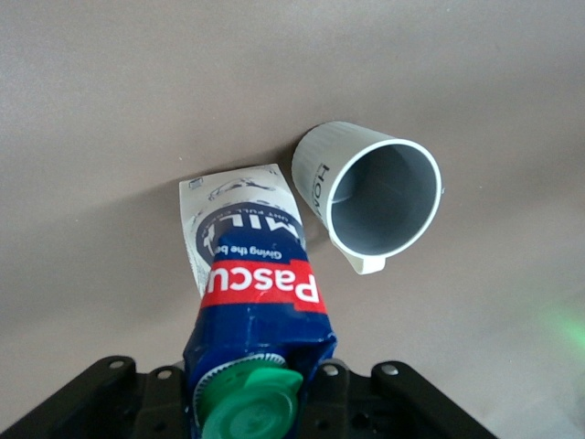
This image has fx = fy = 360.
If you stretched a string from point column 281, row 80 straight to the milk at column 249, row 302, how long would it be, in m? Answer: It's about 0.207 meters.
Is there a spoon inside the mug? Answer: No, there is no spoon inside the mug.
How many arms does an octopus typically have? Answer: An octopus typically has eight arms.
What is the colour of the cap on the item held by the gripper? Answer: The cap is green.
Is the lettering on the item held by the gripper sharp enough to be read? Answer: Yes, the larger lettering is sharp enough to be read, although it appears upside down.
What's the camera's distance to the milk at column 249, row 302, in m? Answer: It's 0.113 meters away.
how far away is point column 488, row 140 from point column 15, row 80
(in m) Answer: approx 0.389 meters
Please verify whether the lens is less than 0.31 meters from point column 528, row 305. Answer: No
